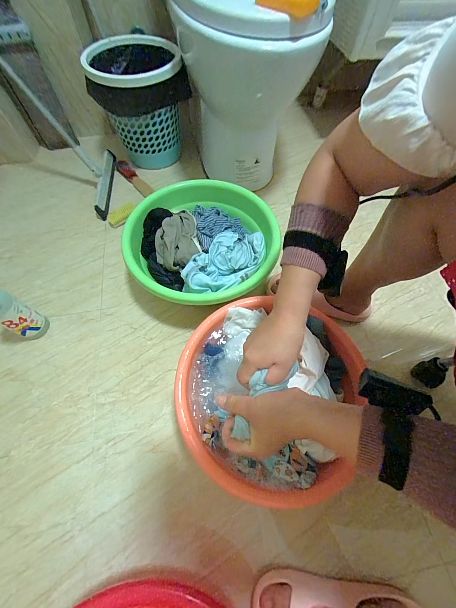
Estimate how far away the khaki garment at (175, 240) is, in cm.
61.7
